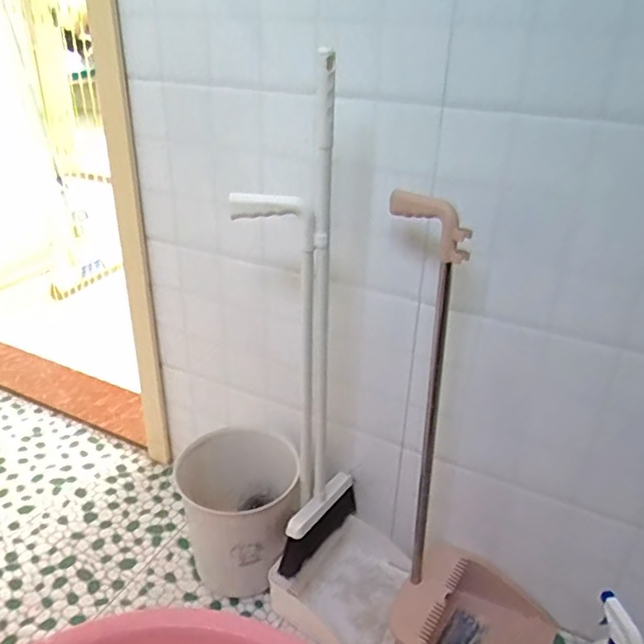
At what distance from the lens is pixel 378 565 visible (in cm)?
114.5

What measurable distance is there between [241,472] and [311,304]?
1.502ft

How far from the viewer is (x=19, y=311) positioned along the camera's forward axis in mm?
1979

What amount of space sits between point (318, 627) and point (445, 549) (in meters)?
0.266

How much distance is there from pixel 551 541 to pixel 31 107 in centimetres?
201.0

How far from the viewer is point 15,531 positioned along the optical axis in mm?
1189

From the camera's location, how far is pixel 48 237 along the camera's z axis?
204.9 centimetres

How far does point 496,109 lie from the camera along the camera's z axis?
73.7cm

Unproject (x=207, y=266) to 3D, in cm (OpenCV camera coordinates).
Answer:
(-22.0, -10.6, 109.3)

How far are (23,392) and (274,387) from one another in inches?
34.04

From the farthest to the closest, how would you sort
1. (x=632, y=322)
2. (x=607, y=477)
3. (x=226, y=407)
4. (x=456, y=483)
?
(x=226, y=407) > (x=456, y=483) > (x=607, y=477) > (x=632, y=322)

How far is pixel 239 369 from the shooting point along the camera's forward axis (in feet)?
3.815

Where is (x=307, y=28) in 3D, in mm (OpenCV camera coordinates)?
(-21, -419, 815)

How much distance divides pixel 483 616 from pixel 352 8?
3.424 feet

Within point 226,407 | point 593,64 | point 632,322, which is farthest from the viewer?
point 226,407

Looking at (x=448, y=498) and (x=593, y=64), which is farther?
(x=448, y=498)

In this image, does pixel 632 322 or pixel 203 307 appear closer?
pixel 632 322

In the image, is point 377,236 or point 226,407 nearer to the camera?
point 377,236

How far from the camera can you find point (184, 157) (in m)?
1.008

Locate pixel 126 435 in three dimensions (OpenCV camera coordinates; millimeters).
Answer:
(-501, 291, 1460)

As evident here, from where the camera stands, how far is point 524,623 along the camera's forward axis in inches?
41.41

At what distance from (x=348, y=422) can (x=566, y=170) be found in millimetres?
581

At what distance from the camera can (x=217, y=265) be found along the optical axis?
3.534 ft
